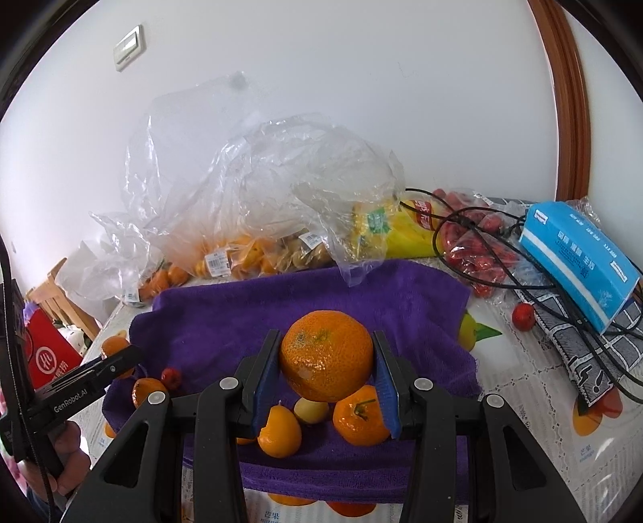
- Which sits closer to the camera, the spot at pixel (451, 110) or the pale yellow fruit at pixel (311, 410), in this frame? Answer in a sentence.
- Between the spot at pixel (451, 110) and the pale yellow fruit at pixel (311, 410), the one closer to the camera is the pale yellow fruit at pixel (311, 410).
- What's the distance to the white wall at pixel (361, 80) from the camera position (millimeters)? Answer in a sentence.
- Relative to the camera, the white wall at pixel (361, 80) sits at a depth of 282 millimeters.
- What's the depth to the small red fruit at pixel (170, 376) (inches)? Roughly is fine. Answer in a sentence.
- From the viewpoint of this photo, the small red fruit at pixel (170, 376) is 8 inches away.
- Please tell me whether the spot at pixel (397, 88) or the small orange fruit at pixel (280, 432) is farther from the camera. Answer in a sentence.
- Ranking the spot at pixel (397, 88) and the small orange fruit at pixel (280, 432) by depth, the farther comes out as the spot at pixel (397, 88).
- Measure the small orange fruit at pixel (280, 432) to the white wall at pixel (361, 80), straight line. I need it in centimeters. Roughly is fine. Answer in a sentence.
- Going straight from the small orange fruit at pixel (280, 432) to the white wall at pixel (361, 80) covers 43 centimeters.
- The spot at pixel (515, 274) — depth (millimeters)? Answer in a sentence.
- The spot at pixel (515, 274) has a depth from the camera of 201 millimeters.
